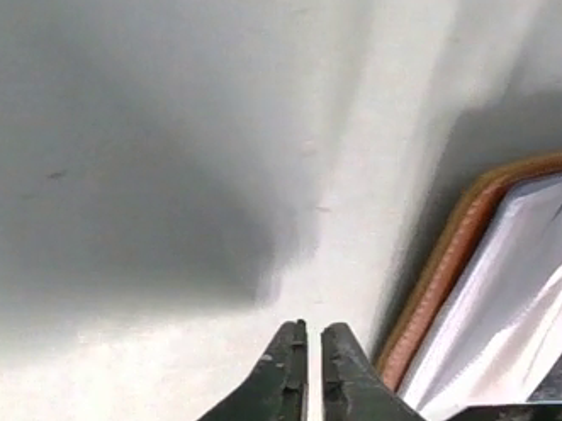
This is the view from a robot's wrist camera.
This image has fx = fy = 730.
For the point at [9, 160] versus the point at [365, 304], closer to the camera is the point at [9, 160].
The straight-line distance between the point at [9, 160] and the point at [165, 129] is 2.4 centimetres.
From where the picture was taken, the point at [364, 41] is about 13.1 centimetres away.
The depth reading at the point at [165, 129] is 11.2 centimetres.
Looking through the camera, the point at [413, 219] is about 17.6 centimetres away.
